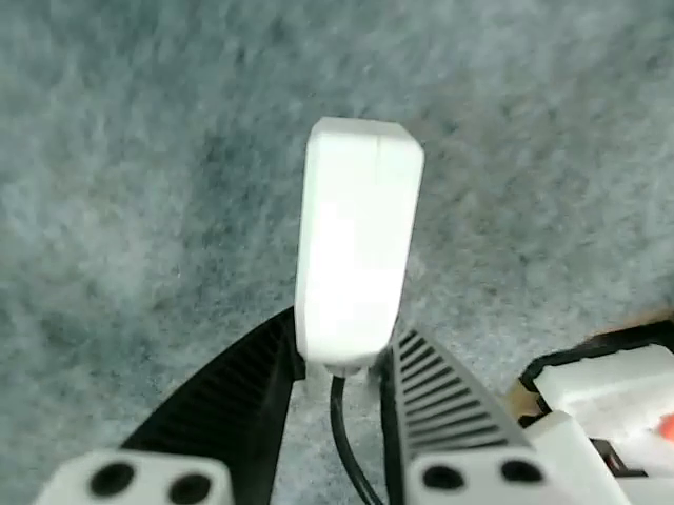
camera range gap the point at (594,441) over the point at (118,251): 64 mm
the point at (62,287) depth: 135 mm
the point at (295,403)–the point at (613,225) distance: 127 mm
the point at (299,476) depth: 206 mm
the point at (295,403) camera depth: 180 mm
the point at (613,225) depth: 155 mm
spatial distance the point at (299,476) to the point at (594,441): 124 mm
